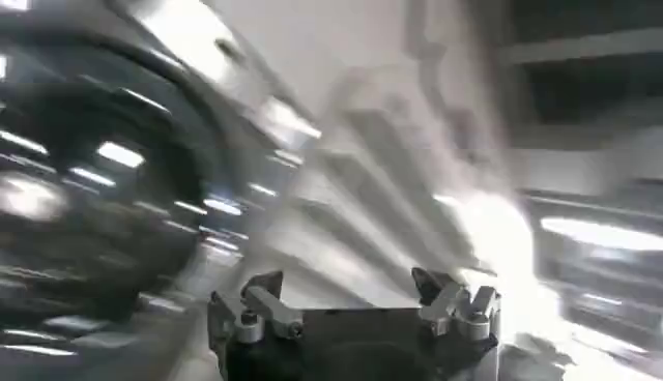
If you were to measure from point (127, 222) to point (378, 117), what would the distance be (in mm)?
1963

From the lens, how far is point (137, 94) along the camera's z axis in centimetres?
61.1

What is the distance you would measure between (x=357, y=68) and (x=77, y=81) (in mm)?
1807

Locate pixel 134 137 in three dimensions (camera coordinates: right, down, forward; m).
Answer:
(-0.368, -0.110, 0.622)

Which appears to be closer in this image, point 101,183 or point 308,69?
point 101,183

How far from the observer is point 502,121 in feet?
14.99

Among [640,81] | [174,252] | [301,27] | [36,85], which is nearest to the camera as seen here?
[36,85]

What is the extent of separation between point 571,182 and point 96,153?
6.08 metres

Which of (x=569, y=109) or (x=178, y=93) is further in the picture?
(x=569, y=109)

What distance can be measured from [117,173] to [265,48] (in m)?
1.20

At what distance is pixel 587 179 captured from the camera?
5.00 m

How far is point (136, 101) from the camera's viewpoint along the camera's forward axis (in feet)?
2.01

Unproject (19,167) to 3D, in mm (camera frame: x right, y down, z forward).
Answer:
(-478, -45, 512)

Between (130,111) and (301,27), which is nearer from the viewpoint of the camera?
(130,111)

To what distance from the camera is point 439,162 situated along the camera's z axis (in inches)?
126.87

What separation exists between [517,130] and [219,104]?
17.064 feet

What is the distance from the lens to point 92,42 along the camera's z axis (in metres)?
0.54

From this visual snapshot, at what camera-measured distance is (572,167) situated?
490.4 centimetres

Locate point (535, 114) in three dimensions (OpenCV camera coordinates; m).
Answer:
(2.786, -1.157, 4.758)

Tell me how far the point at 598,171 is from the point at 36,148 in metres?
5.98

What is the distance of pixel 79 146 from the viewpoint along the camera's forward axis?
1.853ft

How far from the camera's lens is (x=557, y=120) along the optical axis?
4.66m

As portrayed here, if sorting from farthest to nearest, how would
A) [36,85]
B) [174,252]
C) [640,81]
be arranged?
[640,81] > [174,252] > [36,85]
